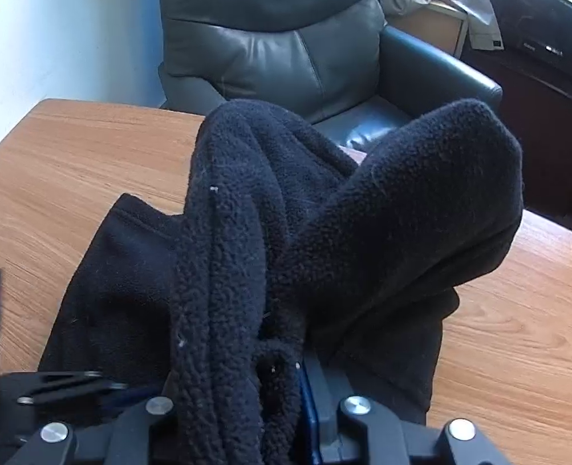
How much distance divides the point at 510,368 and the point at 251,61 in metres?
0.74

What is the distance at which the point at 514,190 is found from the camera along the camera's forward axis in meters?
0.11

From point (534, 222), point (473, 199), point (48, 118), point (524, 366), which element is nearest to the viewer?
point (473, 199)

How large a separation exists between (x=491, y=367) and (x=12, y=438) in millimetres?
352

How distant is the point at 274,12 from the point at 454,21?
609 mm

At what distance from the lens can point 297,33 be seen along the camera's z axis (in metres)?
0.77

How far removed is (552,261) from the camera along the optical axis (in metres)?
0.32

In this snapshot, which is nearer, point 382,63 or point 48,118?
point 48,118

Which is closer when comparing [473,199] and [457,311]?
[473,199]

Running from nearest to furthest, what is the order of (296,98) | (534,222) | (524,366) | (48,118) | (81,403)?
(81,403)
(524,366)
(534,222)
(48,118)
(296,98)

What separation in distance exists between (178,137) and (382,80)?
723mm

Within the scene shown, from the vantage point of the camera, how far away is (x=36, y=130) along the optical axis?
0.48 m

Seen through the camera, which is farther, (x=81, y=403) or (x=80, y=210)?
(x=80, y=210)

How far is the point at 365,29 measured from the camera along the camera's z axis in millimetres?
822

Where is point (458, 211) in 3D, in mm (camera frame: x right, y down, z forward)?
(56, -7, 104)

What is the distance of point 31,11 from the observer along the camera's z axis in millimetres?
423

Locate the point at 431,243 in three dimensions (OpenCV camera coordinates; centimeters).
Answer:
(4.7, 0.3, 10.6)

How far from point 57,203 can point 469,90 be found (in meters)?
0.87

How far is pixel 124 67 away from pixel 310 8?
1.587 ft

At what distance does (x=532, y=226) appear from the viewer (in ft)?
1.15

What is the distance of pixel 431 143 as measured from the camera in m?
0.10

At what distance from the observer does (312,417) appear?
0.243 ft

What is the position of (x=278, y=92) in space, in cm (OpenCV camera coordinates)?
(-1.3, -32.7, 77.2)
